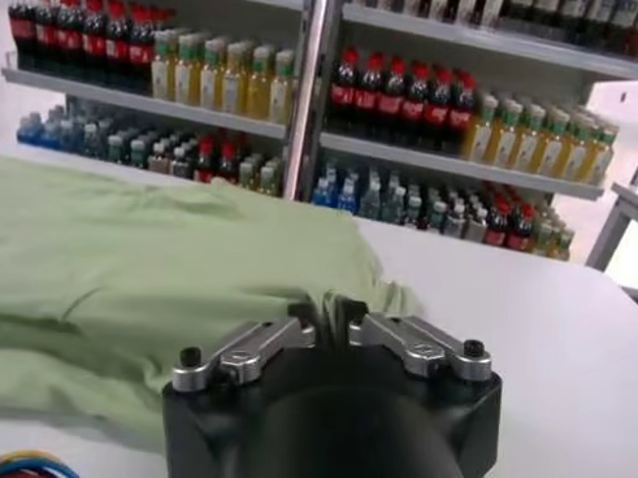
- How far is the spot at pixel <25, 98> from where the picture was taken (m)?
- Approximately 2.087 meters
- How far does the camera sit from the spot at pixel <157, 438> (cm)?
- Approximately 22.9 centimeters
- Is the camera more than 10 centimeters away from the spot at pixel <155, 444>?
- Yes
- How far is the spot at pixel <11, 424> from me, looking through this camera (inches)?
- Approximately 8.8 inches
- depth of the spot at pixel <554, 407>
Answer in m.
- Approximately 0.298 meters
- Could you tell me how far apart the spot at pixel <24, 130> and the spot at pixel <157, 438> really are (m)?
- Approximately 1.521 meters
